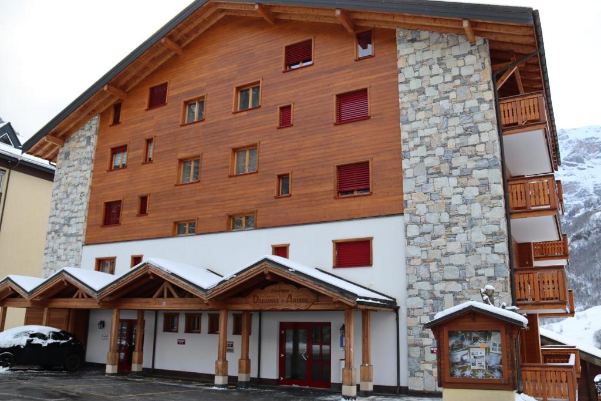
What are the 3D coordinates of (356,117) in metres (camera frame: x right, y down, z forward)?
(1.90, -2.81, 18.58)

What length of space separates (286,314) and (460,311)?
869cm

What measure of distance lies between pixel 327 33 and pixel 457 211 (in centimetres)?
831

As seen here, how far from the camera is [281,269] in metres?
15.1

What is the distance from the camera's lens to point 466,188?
53.0 feet

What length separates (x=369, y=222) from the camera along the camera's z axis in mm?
17422

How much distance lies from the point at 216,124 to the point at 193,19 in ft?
15.2

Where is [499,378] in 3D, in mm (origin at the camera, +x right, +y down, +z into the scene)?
(3628, 3258, 10000)

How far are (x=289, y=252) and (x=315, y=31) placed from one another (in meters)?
8.22

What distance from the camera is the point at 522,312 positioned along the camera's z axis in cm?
1564

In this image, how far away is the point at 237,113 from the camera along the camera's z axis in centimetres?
2127

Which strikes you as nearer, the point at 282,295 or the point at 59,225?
the point at 282,295

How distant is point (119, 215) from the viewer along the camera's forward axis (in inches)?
932

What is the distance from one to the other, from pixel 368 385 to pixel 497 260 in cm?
503

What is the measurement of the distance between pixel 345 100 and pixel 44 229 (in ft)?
77.3

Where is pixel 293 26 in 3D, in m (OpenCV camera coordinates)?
(-0.26, -6.60, 20.80)

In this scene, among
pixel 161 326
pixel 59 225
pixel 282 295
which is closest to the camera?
pixel 282 295

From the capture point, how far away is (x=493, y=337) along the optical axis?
10258 mm

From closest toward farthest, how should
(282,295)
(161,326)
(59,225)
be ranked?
(282,295) → (161,326) → (59,225)

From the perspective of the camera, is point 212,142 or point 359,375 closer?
point 359,375

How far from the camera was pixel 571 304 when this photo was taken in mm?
17281

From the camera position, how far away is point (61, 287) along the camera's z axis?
821 inches
